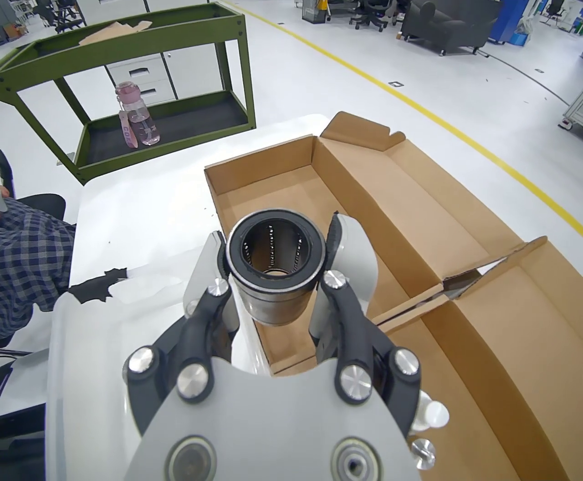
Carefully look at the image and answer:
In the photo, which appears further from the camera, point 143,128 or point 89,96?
point 89,96

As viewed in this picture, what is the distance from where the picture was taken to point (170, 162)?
1.596 ft

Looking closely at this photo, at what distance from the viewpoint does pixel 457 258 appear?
0.284m

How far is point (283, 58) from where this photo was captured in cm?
253.4

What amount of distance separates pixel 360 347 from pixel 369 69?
3.062m

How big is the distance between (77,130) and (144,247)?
85.77 inches

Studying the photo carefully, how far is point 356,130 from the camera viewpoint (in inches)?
16.87

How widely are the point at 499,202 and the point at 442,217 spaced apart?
4.243 ft

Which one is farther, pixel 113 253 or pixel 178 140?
pixel 178 140

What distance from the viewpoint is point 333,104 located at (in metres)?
1.855

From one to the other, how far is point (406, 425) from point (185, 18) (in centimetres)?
114.9

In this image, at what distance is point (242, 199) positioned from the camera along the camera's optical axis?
0.408m

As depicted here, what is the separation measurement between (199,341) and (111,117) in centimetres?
121.7

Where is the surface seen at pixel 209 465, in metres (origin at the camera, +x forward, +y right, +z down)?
(0.043, -0.016, 0.050)

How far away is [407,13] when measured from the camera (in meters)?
2.804

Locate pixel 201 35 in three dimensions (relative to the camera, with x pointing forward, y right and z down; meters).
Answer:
(0.565, -0.222, -0.533)

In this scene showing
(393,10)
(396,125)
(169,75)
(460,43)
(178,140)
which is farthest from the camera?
(393,10)

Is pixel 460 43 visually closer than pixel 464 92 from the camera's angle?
No

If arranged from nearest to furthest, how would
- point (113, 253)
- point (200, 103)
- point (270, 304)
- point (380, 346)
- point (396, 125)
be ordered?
point (380, 346), point (270, 304), point (113, 253), point (200, 103), point (396, 125)

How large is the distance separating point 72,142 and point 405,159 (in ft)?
7.461

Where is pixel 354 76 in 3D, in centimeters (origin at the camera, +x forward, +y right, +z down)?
(221.5, 74.5, -162.7)

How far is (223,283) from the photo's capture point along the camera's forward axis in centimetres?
9.0

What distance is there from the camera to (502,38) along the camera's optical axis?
121.82 inches
